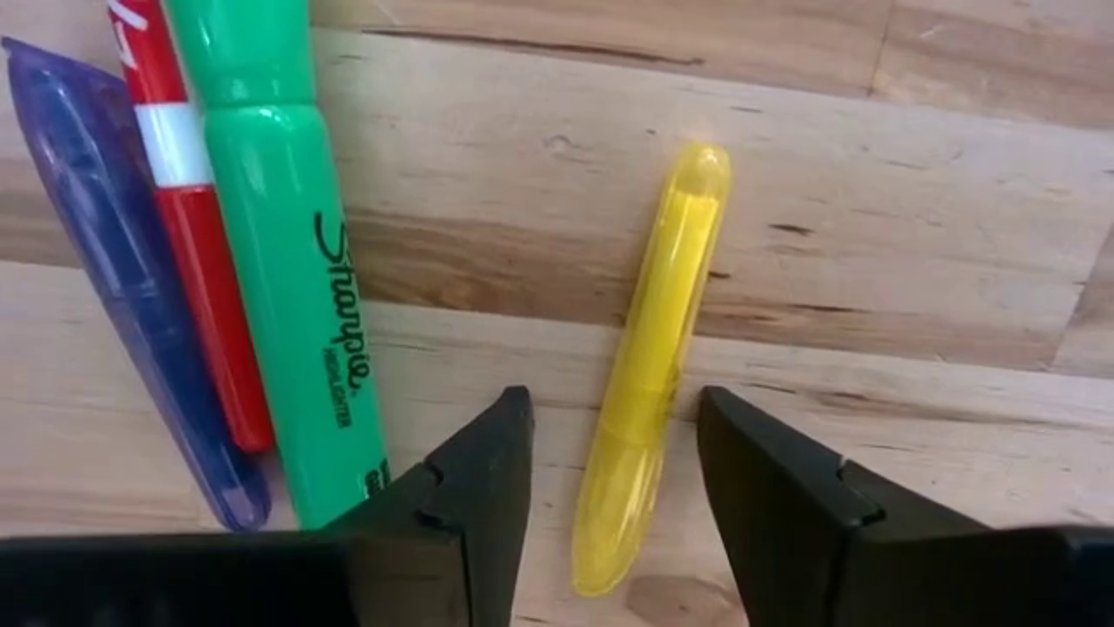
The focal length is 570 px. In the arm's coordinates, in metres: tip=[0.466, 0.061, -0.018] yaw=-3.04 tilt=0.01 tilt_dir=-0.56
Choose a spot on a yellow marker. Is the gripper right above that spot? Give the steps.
Yellow marker: at (653, 377)
Going straight down, the gripper lands at: (619, 411)
Gap right in the picture ~ 0.003 m
Gap up in the picture ~ 0.013 m
Picture right, in the arm's axes = (cos(yaw), sin(yaw)) = (cos(-3.04), sin(-3.04)) = (-0.995, -0.101)
Picture up, in the arm's axes = (-sin(yaw), cos(yaw)) = (0.101, -0.995)
Move = gap right * picture right + gap up * picture up = 0.003 * (-0.995, -0.101) + 0.013 * (0.101, -0.995) = (-0.002, -0.013) m
Target = tip + move = (0.466, 0.061) + (-0.002, -0.013) = (0.464, 0.048) m
Distance to move = sqrt((-0.002)**2 + (-0.013)**2) = 0.013 m
Lined up (within 0.02 m)? 0.013 < 0.02, so yes
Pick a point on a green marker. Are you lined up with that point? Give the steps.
Green marker: at (288, 244)
Going straight down, the gripper lands at: (619, 411)
Gap right in the picture ~ -0.050 m
Gap up in the picture ~ 0.037 m
Picture right, in the arm's axes = (cos(yaw), sin(yaw)) = (cos(-3.04), sin(-3.04)) = (-0.995, -0.101)
Picture up, in the arm's axes = (-sin(yaw), cos(yaw)) = (0.101, -0.995)
Move = gap right * picture right + gap up * picture up = -0.050 * (-0.995, -0.101) + 0.037 * (0.101, -0.995) = (0.053, -0.032) m
Target = tip + move = (0.466, 0.061) + (0.053, -0.032) = (0.519, 0.029) m
Distance to move = sqrt(0.053**2 + (-0.032)**2) = 0.062 m
Lined up (within 0.02 m)? 0.062 >= 0.02, so no
